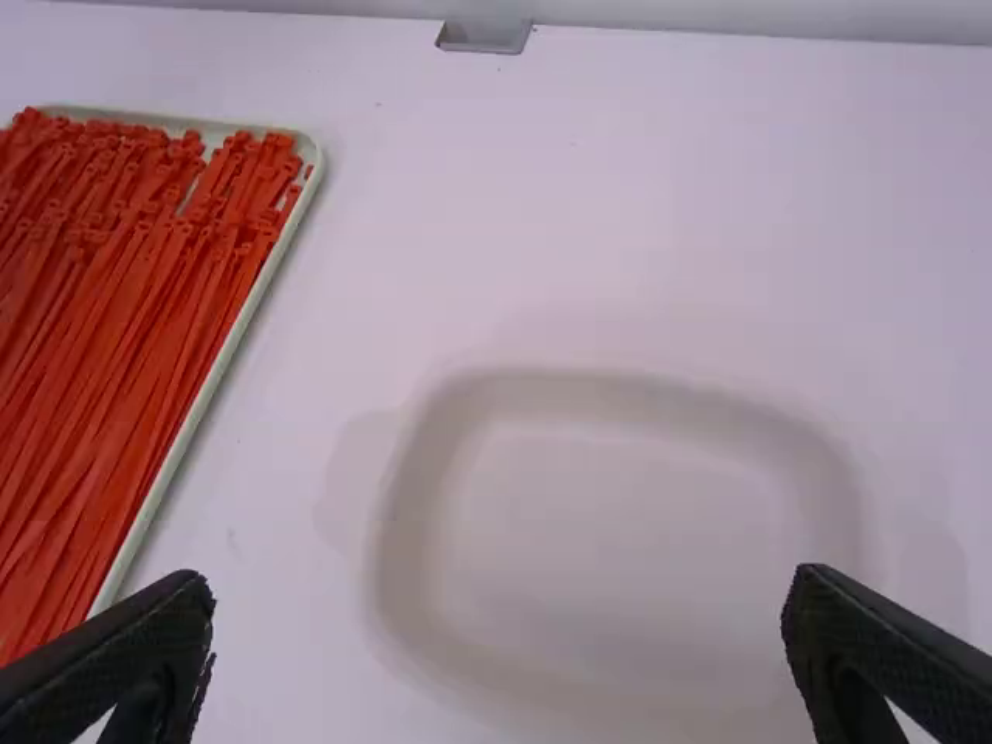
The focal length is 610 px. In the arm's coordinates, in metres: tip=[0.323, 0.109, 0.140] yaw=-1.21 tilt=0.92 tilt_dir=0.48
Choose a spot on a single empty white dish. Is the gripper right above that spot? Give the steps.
Single empty white dish: pixel (603, 527)
Where the gripper would land: (567, 649)
Offset right in the picture: about 0.018 m
Offset up in the picture: about 0.049 m
Picture right, in the arm's axes = (cos(yaw), sin(yaw)) = (cos(-1.21), sin(-1.21)) = (0.353, -0.936)
Picture up, in the arm's axes = (-sin(yaw), cos(yaw)) = (0.936, 0.353)
Move = offset right * picture right + offset up * picture up = 0.018 * (0.353, -0.936) + 0.049 * (0.936, 0.353) = (0.052, 0.000) m
Goal = tip + move = (0.323, 0.109) + (0.052, 0.000) = (0.375, 0.109) m
Length of the move = sqrt(0.052^2 + 0.000^2) = 0.052 m
Lined up (within 0.02 m)? 0.052 >= 0.02, so no
